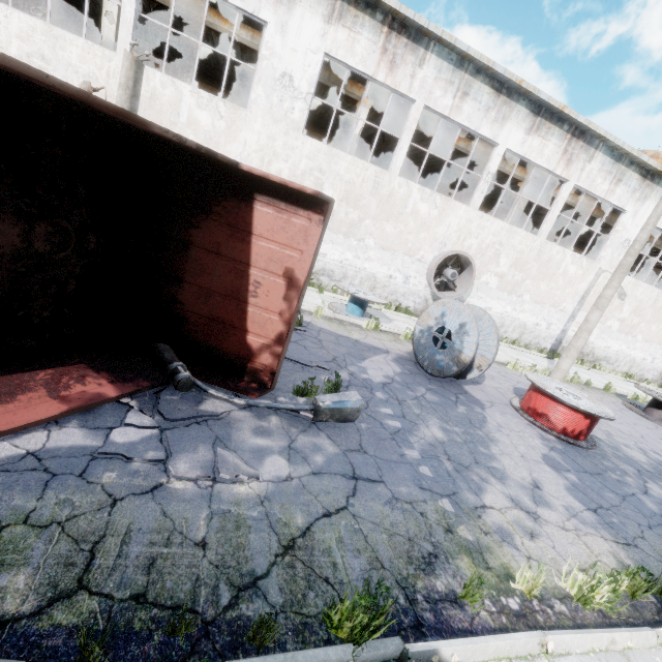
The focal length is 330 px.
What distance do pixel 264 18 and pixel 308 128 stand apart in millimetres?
18746

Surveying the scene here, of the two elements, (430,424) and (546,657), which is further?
(430,424)

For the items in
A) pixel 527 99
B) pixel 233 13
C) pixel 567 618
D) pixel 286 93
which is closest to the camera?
pixel 567 618

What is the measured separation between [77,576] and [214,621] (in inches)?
40.6

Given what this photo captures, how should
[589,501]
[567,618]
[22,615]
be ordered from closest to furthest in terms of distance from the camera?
[22,615] < [567,618] < [589,501]

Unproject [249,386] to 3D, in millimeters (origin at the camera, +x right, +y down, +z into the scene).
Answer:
(-1273, 867, 5188)

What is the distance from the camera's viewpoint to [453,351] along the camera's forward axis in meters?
8.36

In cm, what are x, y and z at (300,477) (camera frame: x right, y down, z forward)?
(-36, 175, 395)

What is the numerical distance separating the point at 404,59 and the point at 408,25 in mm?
966

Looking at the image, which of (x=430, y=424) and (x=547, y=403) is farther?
(x=547, y=403)

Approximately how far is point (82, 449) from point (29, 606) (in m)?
1.43

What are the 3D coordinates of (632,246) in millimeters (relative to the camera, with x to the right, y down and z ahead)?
(10704, -2993, 11750)

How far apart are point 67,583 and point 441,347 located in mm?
8390

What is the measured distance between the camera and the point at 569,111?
44.0 ft

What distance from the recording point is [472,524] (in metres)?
4.18

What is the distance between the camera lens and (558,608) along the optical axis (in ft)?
11.3

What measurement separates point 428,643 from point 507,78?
657 inches

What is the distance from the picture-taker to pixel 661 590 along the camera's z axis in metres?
4.07

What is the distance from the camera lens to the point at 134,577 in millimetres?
2473

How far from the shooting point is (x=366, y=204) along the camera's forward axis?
44.5 feet

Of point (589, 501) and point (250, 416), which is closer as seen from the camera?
point (250, 416)

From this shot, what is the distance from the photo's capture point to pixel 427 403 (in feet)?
23.4

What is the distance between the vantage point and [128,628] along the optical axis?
7.22ft
